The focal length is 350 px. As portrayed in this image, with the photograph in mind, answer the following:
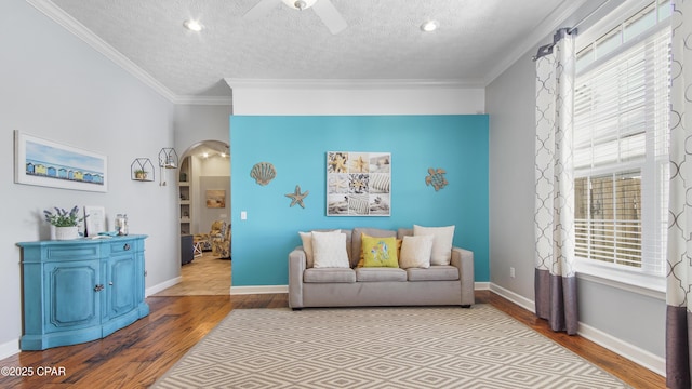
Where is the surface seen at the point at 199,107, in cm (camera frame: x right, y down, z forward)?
(-233, -138, 557)

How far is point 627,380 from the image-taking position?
88.4 inches

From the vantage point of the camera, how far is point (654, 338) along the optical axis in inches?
93.4

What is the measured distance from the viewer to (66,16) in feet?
10.6

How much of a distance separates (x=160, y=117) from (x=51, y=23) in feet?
6.66

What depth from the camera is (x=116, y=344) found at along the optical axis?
297 cm

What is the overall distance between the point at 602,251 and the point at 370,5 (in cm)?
288

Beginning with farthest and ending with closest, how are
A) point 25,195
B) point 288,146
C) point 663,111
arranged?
point 288,146 → point 25,195 → point 663,111

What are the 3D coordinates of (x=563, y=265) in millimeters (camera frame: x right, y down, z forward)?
(1899, 617, 3055)

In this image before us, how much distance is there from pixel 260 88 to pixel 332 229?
2.23m

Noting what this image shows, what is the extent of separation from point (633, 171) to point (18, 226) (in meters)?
4.76

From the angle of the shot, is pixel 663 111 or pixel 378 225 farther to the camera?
pixel 378 225

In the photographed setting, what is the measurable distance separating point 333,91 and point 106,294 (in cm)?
359

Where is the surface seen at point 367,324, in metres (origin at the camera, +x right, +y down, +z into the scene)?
(0.21, 1.27, 3.41)

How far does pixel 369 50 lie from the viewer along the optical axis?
3.99m

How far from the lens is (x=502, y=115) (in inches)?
178

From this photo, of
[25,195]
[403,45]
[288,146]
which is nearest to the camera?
[25,195]

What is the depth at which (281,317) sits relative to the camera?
3711 mm

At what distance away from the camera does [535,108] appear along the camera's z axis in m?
3.60

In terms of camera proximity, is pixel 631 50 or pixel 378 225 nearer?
pixel 631 50

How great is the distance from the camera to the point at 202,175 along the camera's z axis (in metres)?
10.5

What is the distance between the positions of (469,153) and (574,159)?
6.15 feet

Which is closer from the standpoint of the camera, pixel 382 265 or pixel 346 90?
pixel 382 265
